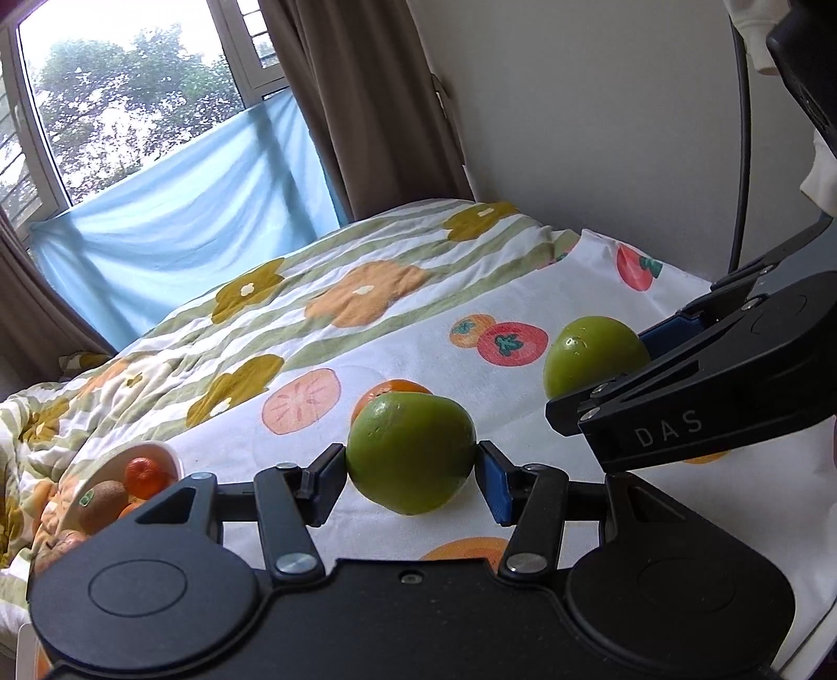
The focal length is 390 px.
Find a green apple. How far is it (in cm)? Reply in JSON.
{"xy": [410, 453], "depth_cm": 12.9}
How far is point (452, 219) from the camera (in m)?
1.069
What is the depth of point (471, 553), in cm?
19.2
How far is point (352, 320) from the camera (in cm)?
78.0
